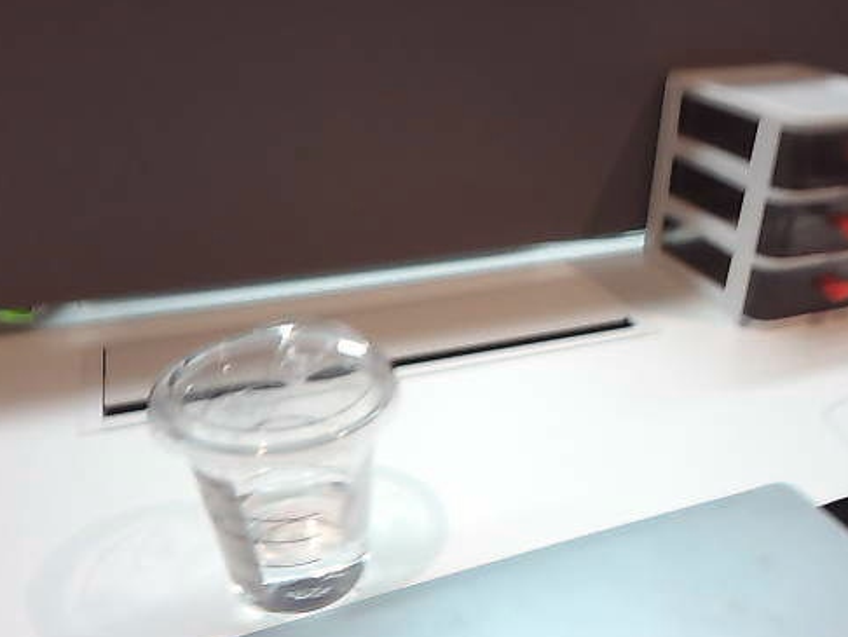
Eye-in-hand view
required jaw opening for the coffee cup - 76mm.
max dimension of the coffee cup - 117mm.
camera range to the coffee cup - 288mm.
